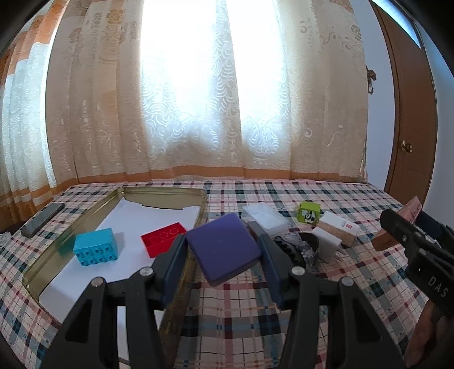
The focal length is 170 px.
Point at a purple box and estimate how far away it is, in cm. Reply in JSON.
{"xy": [224, 249], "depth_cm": 10.4}
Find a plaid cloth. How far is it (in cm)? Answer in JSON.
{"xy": [234, 325], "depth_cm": 13.6}
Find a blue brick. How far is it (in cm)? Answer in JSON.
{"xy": [93, 247], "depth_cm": 17.8}
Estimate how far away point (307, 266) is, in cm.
17.5
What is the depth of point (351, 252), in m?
0.214
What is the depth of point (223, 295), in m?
0.172
